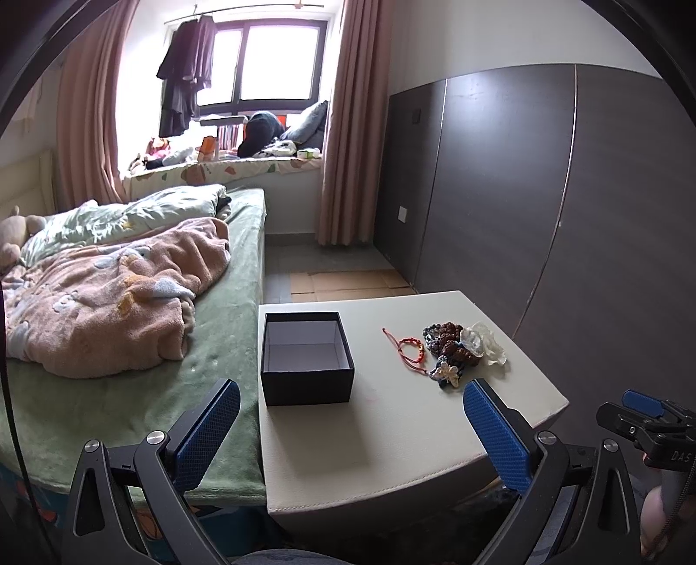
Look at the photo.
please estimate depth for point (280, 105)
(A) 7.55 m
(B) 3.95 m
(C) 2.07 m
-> C
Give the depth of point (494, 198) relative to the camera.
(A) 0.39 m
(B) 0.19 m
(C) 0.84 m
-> C
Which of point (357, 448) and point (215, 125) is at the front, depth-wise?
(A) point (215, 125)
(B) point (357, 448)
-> B
